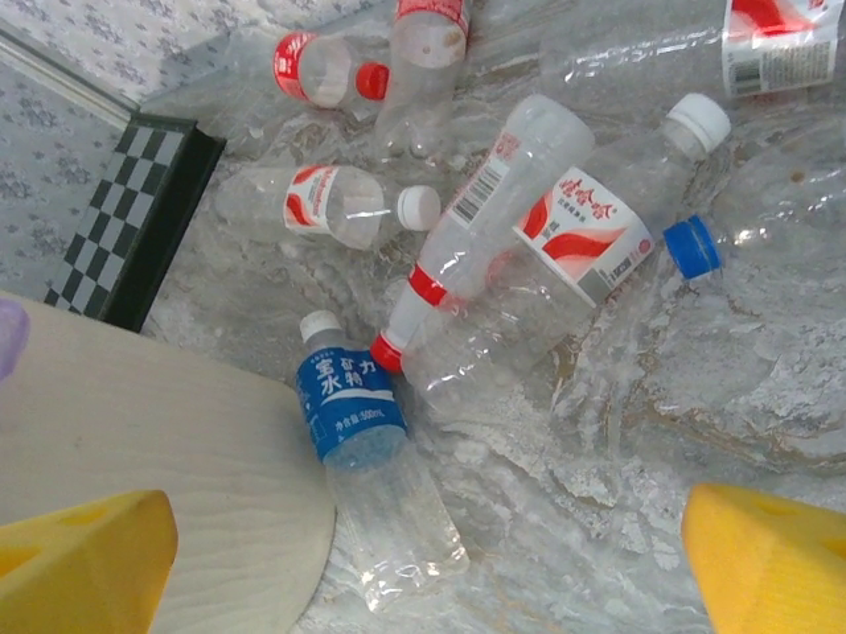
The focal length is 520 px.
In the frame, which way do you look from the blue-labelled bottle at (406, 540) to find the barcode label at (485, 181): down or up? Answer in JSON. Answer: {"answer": "up"}
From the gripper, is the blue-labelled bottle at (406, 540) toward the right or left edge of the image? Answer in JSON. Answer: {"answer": "left"}
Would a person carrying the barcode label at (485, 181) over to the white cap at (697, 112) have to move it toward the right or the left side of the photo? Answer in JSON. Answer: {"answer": "right"}
